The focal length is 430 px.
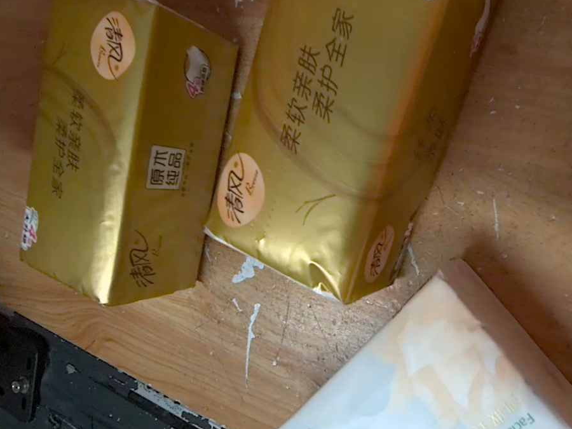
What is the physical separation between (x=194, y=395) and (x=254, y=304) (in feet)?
0.28

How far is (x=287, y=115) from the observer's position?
0.632 feet

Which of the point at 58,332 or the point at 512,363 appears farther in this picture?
the point at 58,332

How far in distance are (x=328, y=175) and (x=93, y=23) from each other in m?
0.17

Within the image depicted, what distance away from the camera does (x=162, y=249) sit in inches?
11.37

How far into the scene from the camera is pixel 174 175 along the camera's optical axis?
0.28 m

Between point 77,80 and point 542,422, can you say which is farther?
point 77,80

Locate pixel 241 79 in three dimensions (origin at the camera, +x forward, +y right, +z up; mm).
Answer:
(306, -26, 85)

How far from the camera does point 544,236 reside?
0.634 ft

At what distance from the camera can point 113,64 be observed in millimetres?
262

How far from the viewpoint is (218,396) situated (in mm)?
316

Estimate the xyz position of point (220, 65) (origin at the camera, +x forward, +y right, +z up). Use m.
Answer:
(0.290, -0.037, 0.088)

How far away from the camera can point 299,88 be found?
0.19 metres

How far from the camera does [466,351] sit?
0.17 meters

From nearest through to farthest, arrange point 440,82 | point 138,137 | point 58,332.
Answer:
point 440,82, point 138,137, point 58,332

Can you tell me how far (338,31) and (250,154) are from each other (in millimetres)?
64

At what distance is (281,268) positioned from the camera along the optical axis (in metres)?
0.20

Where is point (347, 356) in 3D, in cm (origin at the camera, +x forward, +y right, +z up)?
(25.9, 3.9, -8.2)

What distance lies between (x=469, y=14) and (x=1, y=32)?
0.43 metres

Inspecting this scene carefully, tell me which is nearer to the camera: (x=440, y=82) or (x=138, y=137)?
(x=440, y=82)

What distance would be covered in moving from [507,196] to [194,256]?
20.6cm

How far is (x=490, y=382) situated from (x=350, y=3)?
0.513ft

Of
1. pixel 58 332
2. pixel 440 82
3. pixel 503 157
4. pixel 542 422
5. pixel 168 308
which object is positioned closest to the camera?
pixel 542 422
